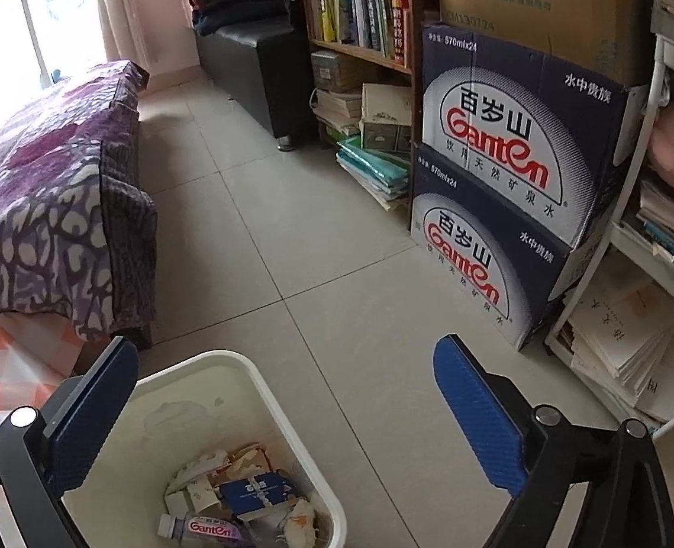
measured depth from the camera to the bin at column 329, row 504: 22.8 cm
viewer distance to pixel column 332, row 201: 93.5 cm
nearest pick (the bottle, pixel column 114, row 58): the bottle
